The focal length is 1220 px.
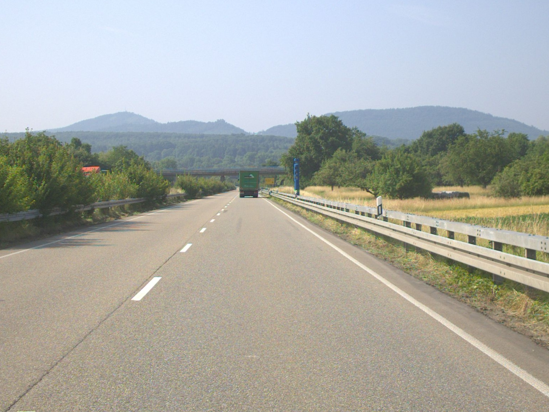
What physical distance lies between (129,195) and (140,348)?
58.3m

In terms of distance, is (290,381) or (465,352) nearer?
(290,381)

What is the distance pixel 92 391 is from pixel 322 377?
1.91m

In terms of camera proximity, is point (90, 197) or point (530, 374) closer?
point (530, 374)

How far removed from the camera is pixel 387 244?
31.3 m

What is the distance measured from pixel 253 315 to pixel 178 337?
7.77 feet

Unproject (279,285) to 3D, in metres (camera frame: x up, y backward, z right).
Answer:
(-1.23, -19.01, 0.08)

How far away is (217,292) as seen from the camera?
17.8m

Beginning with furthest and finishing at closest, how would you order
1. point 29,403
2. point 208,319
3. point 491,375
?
point 208,319 → point 491,375 → point 29,403

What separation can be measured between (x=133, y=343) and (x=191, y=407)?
11.7ft

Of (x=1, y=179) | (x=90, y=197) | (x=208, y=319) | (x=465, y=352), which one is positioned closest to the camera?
(x=465, y=352)

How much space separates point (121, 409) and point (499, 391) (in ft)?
9.53

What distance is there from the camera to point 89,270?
22240mm

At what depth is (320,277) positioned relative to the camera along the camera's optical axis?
21.0 metres

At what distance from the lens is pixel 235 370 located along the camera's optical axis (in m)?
10.3

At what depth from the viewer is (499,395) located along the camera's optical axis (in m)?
9.15

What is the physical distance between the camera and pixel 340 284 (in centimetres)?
1954

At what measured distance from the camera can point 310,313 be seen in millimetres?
15029

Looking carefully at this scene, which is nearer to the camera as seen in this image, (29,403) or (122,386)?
(29,403)

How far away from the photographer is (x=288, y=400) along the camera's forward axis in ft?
28.9

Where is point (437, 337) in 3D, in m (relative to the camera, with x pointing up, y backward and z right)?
(-1.35, -12.68, 1.69)

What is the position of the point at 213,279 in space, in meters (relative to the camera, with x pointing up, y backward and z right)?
(-1.20, -20.18, -1.00)

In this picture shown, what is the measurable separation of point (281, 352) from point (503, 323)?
415cm
